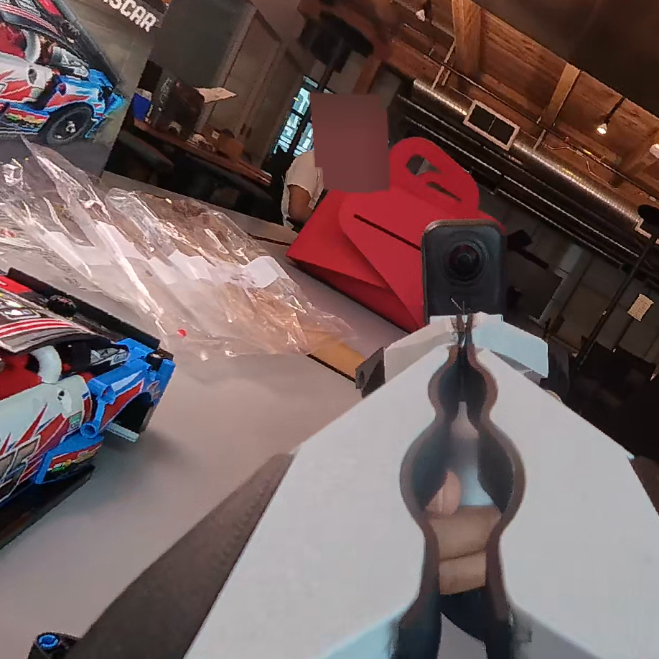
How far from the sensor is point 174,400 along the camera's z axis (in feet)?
1.47

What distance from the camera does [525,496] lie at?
0.264 feet

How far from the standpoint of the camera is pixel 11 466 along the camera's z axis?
0.26m

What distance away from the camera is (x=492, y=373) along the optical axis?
0.11 meters

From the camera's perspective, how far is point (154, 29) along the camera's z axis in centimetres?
69.4

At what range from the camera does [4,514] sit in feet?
0.86

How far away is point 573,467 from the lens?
85mm

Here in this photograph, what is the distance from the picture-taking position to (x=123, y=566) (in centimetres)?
26.5
